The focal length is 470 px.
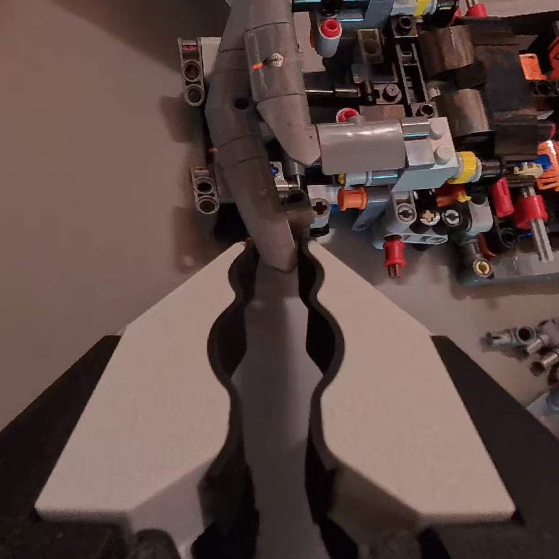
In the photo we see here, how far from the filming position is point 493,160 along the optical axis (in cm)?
14.2

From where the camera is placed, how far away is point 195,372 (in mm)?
85

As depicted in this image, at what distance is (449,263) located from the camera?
0.182m

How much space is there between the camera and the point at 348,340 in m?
0.093

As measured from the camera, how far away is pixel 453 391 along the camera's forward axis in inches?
3.20

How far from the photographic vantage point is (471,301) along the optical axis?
7.06 inches

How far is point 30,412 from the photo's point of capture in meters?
0.077
